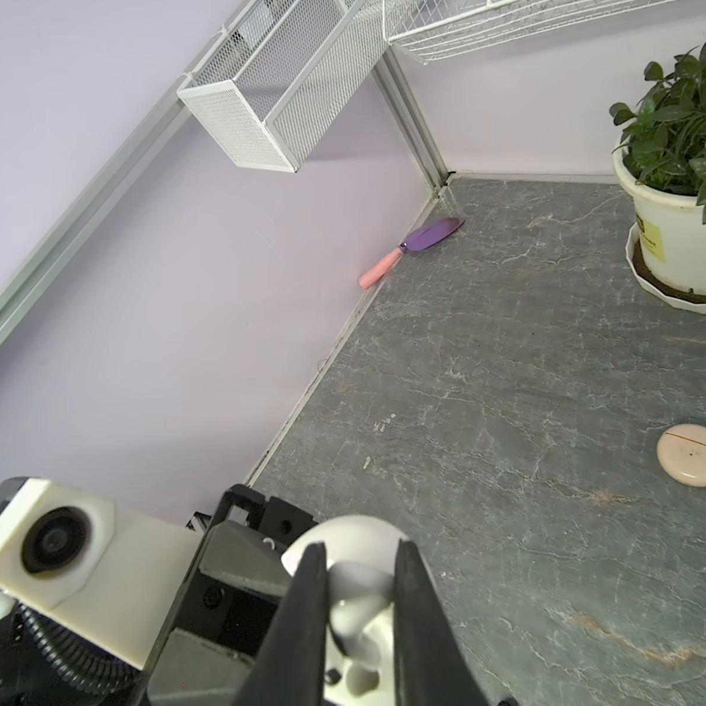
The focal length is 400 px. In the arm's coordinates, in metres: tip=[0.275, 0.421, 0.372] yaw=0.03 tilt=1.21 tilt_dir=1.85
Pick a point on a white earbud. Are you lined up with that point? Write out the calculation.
White earbud: at (351, 602)
Going straight down, the gripper lands at: (352, 565)
Error right in the picture ≈ 0.007 m
Error up in the picture ≈ -0.008 m
Picture right, in the arm's axes = (cos(yaw), sin(yaw)) = (cos(0.03), sin(0.03)) = (1.000, 0.030)
Picture up, in the arm's axes = (-sin(yaw), cos(yaw)) = (-0.030, 1.000)
Move = error right × picture right + error up × picture up = 0.007 × (1.000, 0.030) + (-0.008) × (-0.030, 1.000) = (0.007, -0.008) m
Target = tip + move = (0.275, 0.421) + (0.007, -0.008) = (0.282, 0.413) m
Distance to move = √(0.007² + (-0.008)²) = 0.011 m
Lined up (within 0.02 m)? 0.011 < 0.02, so yes
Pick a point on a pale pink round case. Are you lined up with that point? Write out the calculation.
Pale pink round case: at (693, 455)
Going straight down, the gripper lands at: (352, 565)
Error right in the picture ≈ 0.124 m
Error up in the picture ≈ 0.115 m
Picture right, in the arm's axes = (cos(yaw), sin(yaw)) = (cos(0.03), sin(0.03)) = (1.000, 0.030)
Picture up, in the arm's axes = (-sin(yaw), cos(yaw)) = (-0.030, 1.000)
Move = error right × picture right + error up × picture up = 0.124 × (1.000, 0.030) + 0.115 × (-0.030, 1.000) = (0.121, 0.119) m
Target = tip + move = (0.275, 0.421) + (0.121, 0.119) = (0.396, 0.540) m
Distance to move = √(0.121² + 0.119²) = 0.170 m
Lined up (within 0.02 m)? 0.170 ≥ 0.02, so no
